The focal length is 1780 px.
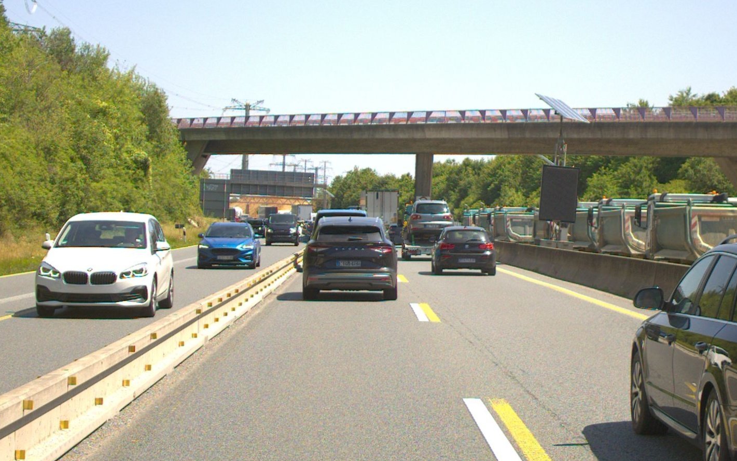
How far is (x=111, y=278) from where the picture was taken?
90.7 ft

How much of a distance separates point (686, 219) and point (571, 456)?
41.7 m

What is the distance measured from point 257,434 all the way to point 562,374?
19.7 feet

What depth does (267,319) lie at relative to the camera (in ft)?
87.4

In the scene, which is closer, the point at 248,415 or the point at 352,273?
the point at 248,415

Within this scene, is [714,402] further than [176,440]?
No

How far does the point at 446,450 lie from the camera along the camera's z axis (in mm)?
11813

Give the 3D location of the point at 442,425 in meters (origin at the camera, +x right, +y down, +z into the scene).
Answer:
(0.55, 1.44, 13.19)

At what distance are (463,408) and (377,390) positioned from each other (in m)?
1.56

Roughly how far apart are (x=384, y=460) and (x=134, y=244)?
17.8 meters

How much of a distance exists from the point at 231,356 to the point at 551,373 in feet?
12.1

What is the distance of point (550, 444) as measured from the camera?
12222 millimetres

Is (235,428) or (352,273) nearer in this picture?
(235,428)

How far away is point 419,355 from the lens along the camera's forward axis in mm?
19831

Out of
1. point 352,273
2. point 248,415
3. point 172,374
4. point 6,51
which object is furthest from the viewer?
point 6,51

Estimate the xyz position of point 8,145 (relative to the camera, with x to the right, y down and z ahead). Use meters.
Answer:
(-12.30, -2.88, 60.97)

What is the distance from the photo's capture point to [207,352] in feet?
64.1

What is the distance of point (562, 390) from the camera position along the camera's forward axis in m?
16.0

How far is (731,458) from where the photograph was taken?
32.4 feet

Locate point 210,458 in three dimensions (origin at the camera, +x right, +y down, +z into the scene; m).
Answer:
(-1.00, 1.44, 11.30)

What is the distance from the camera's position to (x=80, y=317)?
26087mm

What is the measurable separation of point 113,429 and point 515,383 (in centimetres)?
516

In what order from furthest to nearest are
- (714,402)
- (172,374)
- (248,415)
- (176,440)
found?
1. (172,374)
2. (248,415)
3. (176,440)
4. (714,402)
